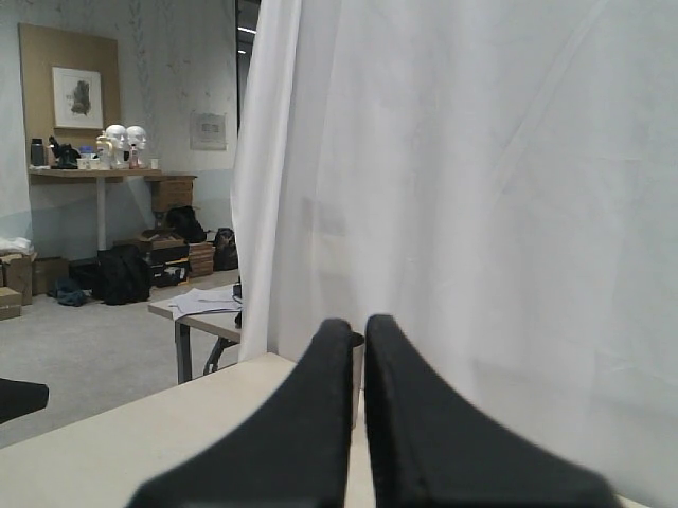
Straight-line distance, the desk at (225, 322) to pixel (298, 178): 0.54 m.
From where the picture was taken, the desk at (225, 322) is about 1.39 m away.
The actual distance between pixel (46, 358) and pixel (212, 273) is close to 1.84 m.
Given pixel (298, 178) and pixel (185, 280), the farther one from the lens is pixel (185, 280).
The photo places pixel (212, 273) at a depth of 4.83 m.
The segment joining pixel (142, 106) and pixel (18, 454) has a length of 4.03 m.
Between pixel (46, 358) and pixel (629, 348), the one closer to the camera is pixel (629, 348).
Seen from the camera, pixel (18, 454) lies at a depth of 0.78 m.
